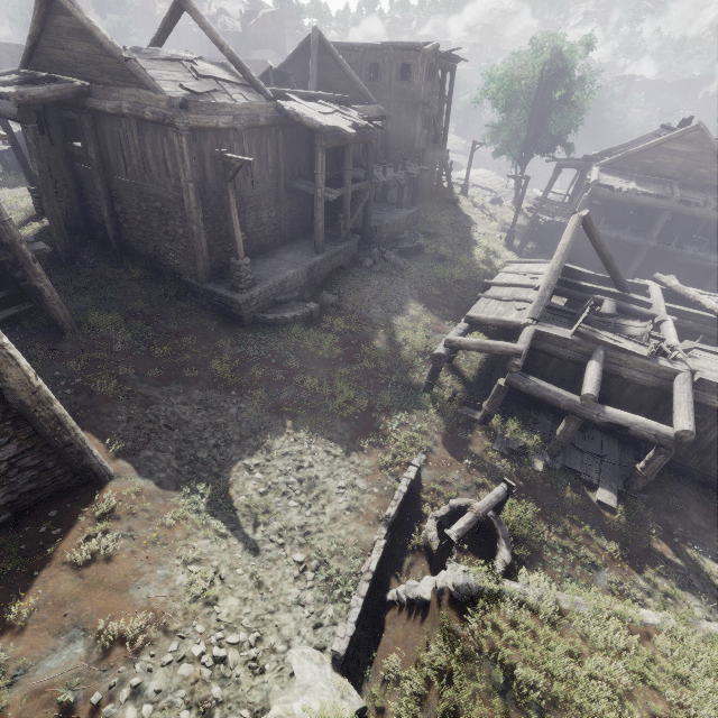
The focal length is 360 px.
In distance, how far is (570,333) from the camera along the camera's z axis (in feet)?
40.6

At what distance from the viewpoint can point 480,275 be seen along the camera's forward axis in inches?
875

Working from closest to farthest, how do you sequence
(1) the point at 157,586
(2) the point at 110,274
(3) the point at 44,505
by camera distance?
(1) the point at 157,586, (3) the point at 44,505, (2) the point at 110,274

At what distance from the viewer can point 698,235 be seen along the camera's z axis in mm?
27000

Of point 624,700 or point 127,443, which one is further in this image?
point 127,443

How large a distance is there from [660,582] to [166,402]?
1389 centimetres

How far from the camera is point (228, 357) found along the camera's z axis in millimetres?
12648

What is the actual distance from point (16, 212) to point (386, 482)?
22.2 meters

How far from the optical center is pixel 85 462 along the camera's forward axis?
23.2 feet

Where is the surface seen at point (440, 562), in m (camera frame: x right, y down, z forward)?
(1.81, 4.53, 7.99)

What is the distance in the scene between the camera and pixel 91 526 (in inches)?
254

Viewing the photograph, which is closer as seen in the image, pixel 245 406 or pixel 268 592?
pixel 268 592

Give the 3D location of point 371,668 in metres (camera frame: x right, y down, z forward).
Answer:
(0.24, 5.79, 6.73)

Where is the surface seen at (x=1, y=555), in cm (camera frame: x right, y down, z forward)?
(-586, 323, 588)

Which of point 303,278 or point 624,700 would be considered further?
point 303,278

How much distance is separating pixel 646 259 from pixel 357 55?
24573 mm

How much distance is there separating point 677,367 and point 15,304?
68.2 ft

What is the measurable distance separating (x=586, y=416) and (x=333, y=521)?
787 cm

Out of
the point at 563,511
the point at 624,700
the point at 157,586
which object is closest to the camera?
the point at 624,700

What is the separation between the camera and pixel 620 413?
10.2m

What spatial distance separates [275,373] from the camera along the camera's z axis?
12.6m

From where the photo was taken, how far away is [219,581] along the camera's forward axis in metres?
6.92

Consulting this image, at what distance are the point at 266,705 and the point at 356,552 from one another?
3566mm
